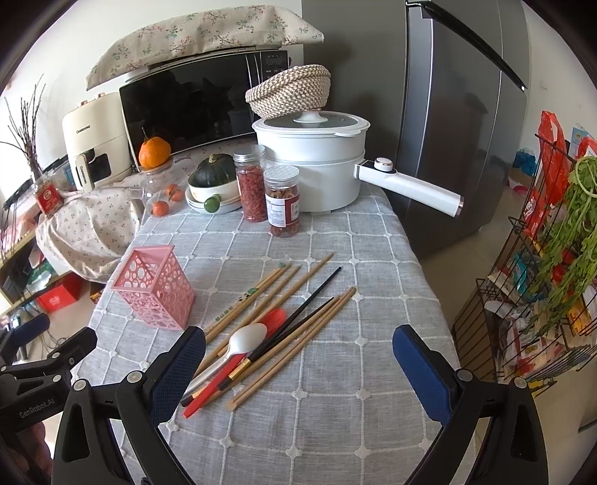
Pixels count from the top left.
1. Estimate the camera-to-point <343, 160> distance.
~37.6cm
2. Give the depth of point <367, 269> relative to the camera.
~35.5cm
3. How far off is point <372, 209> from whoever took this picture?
~46.8cm
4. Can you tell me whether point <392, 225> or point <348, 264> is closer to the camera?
point <348, 264>
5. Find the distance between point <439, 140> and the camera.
~41.5cm
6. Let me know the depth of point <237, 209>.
~48.8cm
